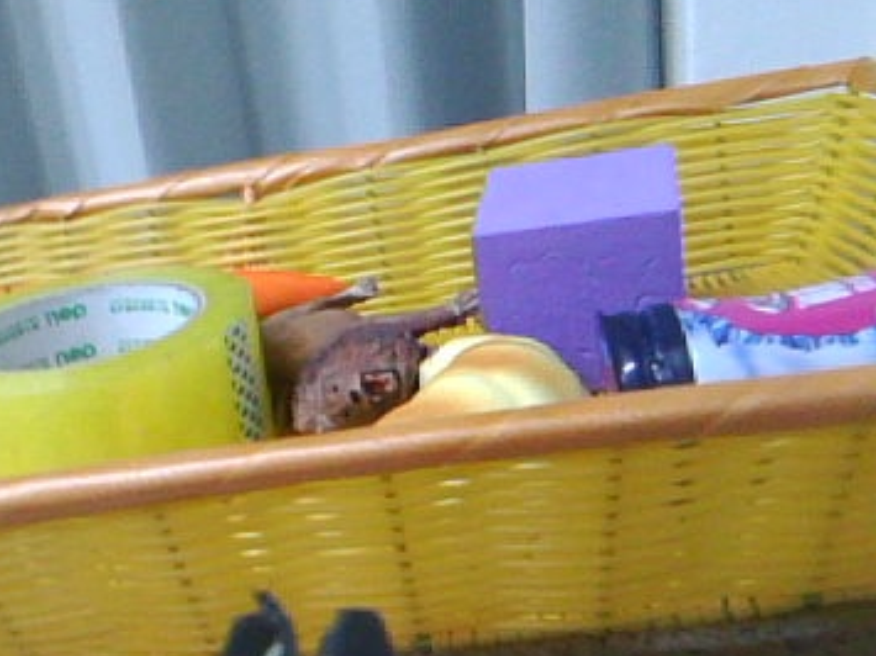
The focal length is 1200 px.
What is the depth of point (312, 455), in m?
0.22
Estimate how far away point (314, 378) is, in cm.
36.8
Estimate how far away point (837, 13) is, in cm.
63.7
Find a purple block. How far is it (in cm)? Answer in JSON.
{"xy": [573, 235], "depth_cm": 35.5}
